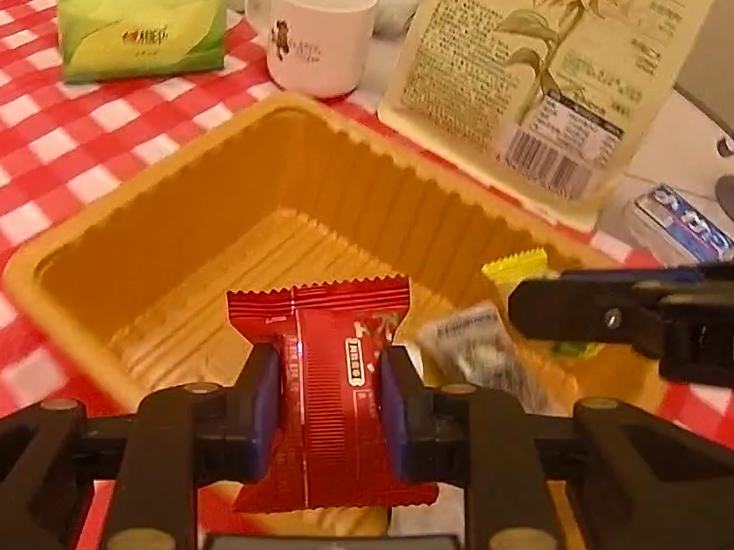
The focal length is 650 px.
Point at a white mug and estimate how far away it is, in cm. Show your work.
Pixel: (320, 30)
Opposite edges: (268, 23), (370, 41)
Apparent size = sqrt((370 - 268)^2 + (41 - 23)^2) = 104 px
Real size ≈ 7.9 cm
Depth = focal length * real size / apparent size = 650 * 7.9 / 104 = 49.4 cm
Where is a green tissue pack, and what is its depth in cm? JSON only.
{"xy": [141, 16], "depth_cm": 47.1}
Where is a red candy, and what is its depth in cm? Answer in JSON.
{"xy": [329, 391], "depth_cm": 14.5}
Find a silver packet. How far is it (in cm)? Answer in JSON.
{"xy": [477, 348], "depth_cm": 32.8}
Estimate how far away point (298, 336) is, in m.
0.154
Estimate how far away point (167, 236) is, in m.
0.342
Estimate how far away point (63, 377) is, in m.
0.302
